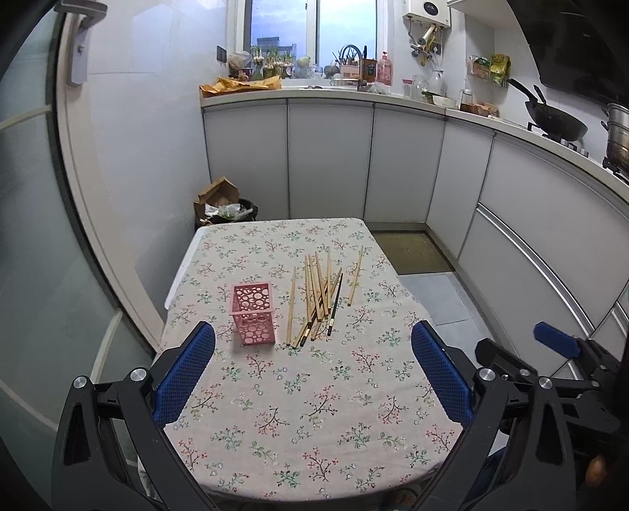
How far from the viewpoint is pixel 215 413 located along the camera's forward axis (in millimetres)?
321

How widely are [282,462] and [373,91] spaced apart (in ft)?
5.48

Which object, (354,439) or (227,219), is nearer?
(354,439)

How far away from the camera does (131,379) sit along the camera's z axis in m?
0.06

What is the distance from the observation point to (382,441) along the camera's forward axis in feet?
0.95

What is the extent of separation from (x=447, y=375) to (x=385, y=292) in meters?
0.51

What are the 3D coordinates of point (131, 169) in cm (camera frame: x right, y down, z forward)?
(-49.5, -23.7, 48.3)

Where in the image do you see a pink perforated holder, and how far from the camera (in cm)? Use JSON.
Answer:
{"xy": [252, 312], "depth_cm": 39.2}

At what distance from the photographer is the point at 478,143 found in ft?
2.56

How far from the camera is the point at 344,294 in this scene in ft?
1.88

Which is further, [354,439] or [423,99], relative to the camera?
[423,99]

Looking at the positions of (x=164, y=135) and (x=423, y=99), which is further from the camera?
(x=423, y=99)

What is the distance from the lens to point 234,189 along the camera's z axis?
100.7cm

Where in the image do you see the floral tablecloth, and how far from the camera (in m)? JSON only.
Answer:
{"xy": [314, 412], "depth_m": 0.341}

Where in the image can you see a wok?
(556, 117)

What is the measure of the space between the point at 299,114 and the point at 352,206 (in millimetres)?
560

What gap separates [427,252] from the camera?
49.19 inches

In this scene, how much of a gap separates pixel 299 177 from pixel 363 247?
60.2 centimetres

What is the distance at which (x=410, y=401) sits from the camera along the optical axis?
1.134 feet

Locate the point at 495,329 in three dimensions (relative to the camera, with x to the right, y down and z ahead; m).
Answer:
(0.738, 0.295, 0.756)
